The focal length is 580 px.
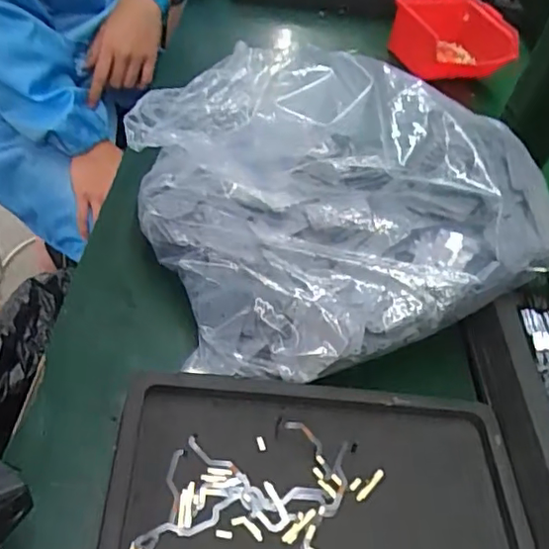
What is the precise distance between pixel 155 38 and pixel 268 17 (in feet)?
0.805

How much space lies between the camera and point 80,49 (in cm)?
94.8

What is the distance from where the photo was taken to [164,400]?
0.378m

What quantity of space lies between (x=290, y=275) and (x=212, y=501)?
0.158 meters

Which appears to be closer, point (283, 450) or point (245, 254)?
point (283, 450)

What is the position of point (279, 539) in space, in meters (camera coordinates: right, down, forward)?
(0.003, 0.152, 0.326)

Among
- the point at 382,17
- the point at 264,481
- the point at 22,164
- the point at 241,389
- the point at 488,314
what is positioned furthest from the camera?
the point at 382,17

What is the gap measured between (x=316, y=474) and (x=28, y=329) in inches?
15.47

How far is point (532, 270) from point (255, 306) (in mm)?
213

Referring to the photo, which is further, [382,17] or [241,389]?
[382,17]

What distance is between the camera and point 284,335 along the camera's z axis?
0.395 m

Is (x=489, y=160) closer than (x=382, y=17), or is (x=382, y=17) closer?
(x=489, y=160)

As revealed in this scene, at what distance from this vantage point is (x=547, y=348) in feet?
1.339

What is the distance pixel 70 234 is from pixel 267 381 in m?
0.673

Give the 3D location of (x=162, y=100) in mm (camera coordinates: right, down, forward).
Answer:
(-116, -179, 601)

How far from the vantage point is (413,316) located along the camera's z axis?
1.306 ft

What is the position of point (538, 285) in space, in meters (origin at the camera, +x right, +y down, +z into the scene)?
(0.202, 0.009, 0.455)

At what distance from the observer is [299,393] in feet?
1.292

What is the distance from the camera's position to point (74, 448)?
364mm

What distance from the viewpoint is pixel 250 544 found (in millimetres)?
323

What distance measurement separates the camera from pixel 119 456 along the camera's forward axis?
351 millimetres

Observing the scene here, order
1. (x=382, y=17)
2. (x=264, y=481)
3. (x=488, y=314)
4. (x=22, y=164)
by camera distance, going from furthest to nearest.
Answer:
(x=382, y=17), (x=22, y=164), (x=488, y=314), (x=264, y=481)

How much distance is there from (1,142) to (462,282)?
81.1cm
